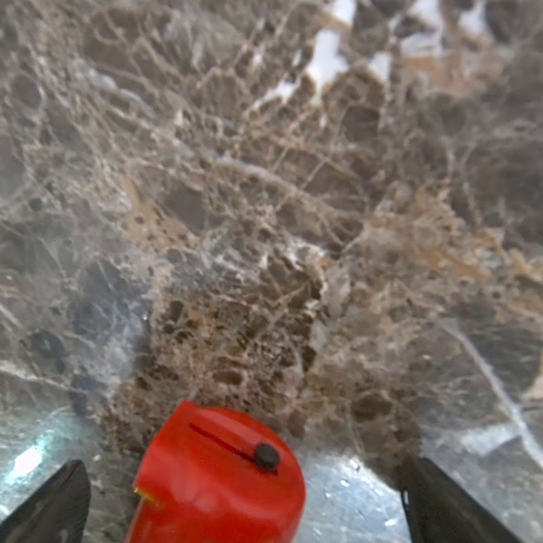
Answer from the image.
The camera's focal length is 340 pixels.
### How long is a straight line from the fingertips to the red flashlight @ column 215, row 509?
3.0 centimetres

